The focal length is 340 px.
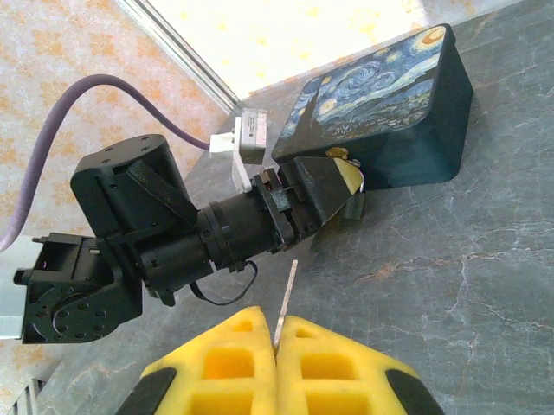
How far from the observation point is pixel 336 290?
30.2cm

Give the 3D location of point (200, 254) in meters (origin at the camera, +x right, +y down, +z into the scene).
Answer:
(-0.062, 0.039, 0.262)

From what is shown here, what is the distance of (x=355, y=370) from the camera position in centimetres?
6.6

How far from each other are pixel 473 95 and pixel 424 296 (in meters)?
0.213

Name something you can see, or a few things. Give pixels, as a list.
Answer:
- thin silvery key (286, 298)

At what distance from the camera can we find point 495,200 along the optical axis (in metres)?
0.255

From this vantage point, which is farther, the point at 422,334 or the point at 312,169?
the point at 312,169

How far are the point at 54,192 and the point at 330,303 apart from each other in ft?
1.981

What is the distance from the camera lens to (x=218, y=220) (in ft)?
0.881

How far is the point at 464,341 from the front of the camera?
0.701 feet

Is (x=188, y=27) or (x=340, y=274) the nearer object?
(x=340, y=274)

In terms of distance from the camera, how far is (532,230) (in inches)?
8.88

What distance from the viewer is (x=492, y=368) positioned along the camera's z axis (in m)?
0.196

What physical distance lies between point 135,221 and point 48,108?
1.849 ft

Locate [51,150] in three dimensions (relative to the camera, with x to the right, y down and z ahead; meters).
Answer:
(-0.439, -0.105, 0.643)

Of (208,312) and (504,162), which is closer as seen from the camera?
(504,162)

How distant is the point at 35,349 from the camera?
633 mm

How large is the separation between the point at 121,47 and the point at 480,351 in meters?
0.809
